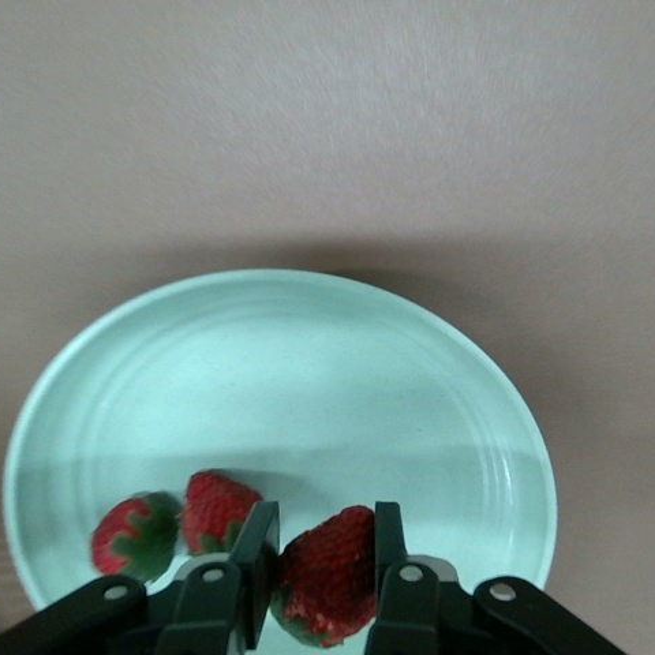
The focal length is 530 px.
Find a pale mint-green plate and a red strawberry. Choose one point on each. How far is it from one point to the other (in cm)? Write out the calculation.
Pale mint-green plate: at (313, 385), depth ≈ 19.6 cm
Red strawberry: at (137, 535), depth ≈ 18.8 cm
Gap across the image ≈ 8.2 cm
Depth gap = 19.6 − 18.8 = 0.8 cm
Total distance = √(gap across the image² + depth gap²) = √(8.2² + 0.8²) = 8.2 cm
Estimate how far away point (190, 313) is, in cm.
17.9
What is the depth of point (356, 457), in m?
0.204
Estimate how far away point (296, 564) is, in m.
0.140
